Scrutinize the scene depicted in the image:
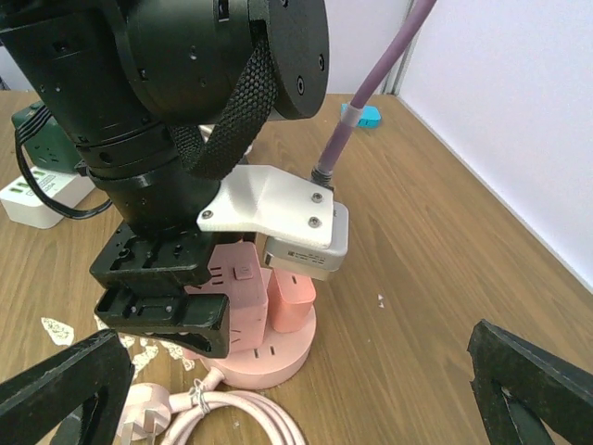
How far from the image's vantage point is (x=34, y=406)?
6.2cm

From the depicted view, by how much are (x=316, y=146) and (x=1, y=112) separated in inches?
17.61

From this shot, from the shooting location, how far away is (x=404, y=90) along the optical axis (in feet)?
2.52

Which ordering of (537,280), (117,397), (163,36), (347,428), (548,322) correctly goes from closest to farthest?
(117,397)
(163,36)
(347,428)
(548,322)
(537,280)

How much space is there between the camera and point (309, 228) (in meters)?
0.18

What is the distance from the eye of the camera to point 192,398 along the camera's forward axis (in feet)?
0.82

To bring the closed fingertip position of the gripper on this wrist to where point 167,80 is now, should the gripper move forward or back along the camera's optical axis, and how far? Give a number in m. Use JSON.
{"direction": "forward", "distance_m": 0.028}

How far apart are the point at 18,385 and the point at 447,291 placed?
1.270ft

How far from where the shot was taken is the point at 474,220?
48.4 cm

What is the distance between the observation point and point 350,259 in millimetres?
400

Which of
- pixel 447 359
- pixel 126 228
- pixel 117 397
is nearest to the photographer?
pixel 117 397

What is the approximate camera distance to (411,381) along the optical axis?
30.8 cm

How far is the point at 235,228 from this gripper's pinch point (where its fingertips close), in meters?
0.10

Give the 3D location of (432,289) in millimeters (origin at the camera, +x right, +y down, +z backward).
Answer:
(143, 70, -386)

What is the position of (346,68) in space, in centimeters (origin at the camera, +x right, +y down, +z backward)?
(10.1, -32.2, -74.6)

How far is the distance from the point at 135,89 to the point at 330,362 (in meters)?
0.26

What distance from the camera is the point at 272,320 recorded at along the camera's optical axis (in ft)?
0.94

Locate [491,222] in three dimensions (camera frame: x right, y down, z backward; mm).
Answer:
(260, -1, -484)

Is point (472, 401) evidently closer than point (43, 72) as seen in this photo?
No

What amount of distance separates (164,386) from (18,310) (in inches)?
5.66

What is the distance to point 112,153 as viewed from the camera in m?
0.15

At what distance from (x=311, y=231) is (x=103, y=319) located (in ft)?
0.38

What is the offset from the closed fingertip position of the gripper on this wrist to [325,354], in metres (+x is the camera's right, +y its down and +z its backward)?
(0.024, 0.081, -0.219)

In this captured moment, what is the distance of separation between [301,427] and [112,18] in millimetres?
275

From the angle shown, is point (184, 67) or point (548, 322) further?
point (548, 322)

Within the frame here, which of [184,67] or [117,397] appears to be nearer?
[117,397]

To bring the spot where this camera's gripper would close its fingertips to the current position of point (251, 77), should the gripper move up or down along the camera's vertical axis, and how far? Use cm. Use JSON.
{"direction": "up", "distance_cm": 7.8}
